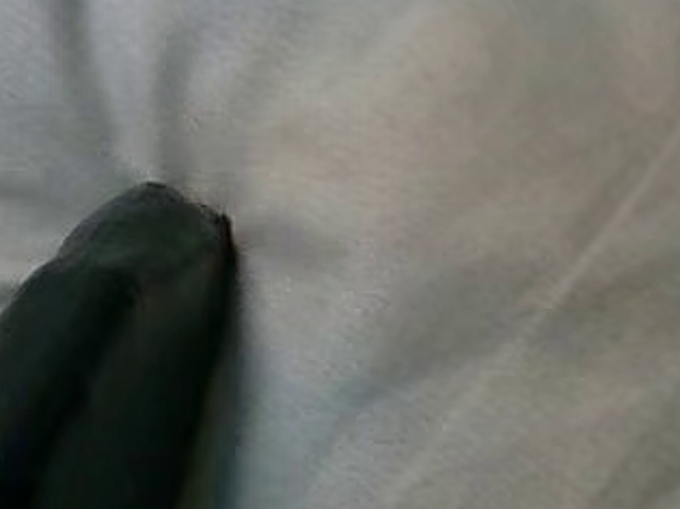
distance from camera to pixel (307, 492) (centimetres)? 9.0
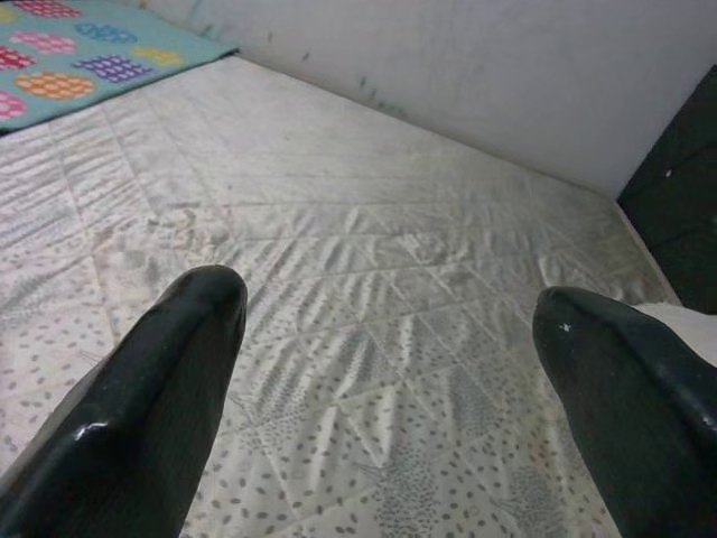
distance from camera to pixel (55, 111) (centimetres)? 78.6
